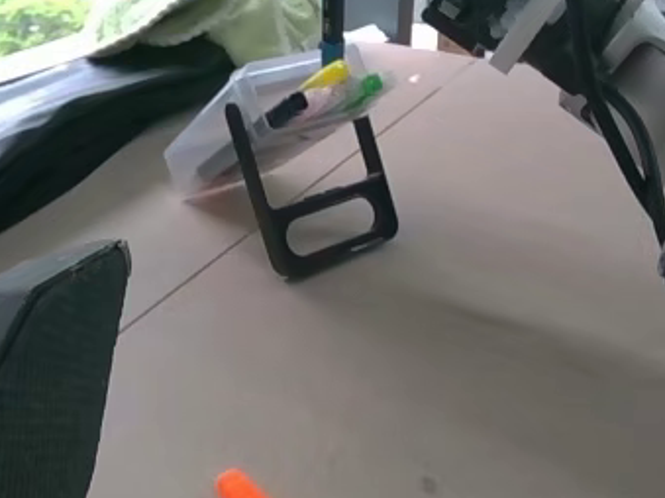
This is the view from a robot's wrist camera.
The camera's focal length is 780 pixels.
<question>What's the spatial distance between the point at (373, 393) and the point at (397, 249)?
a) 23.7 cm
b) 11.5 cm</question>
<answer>b) 11.5 cm</answer>
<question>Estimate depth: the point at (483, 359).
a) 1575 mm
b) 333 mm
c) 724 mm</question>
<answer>b) 333 mm</answer>
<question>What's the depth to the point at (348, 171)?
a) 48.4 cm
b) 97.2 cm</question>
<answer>a) 48.4 cm</answer>
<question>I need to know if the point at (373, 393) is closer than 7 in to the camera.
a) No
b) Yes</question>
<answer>a) No</answer>
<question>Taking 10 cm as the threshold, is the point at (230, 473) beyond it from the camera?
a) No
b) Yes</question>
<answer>b) Yes</answer>
